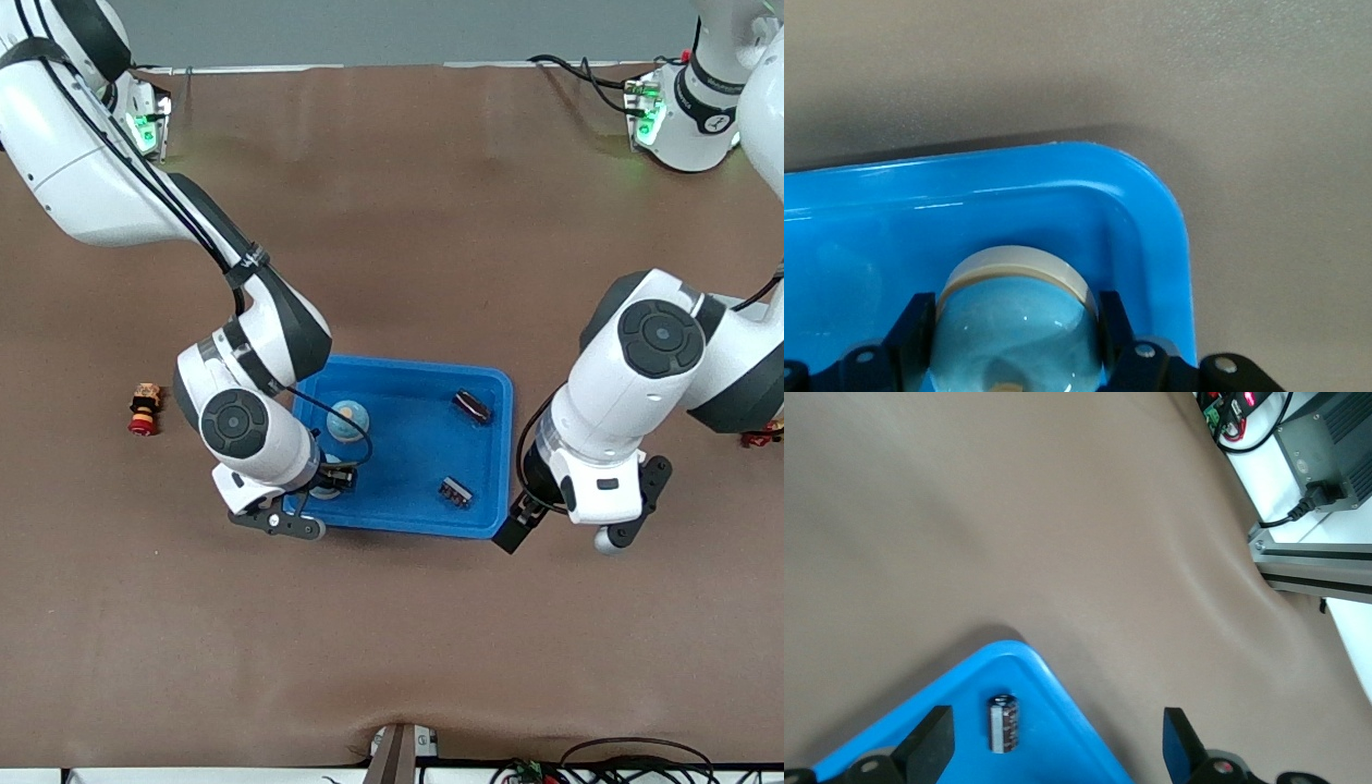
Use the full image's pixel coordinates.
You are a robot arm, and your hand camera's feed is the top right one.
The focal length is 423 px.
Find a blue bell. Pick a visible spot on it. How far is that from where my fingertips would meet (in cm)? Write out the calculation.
Where the fingertips would meet: pixel (1015, 309), depth ≈ 16.4 cm
Blue bell: pixel (1014, 330), depth ≈ 12.3 cm
Ahead = object depth - fingertip depth = 12.3 - 16.4 = -4.1 cm
Right of the fingertips ≈ 0.2 cm
Down from the fingertips ≈ -0.9 cm
Distance = √(ahead² + right² + down²) = √((-4.1)² + 0.2² + (-0.9)²) = 4.2 cm
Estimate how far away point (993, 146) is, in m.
0.169
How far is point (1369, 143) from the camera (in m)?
0.153
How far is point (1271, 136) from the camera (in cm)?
15.6
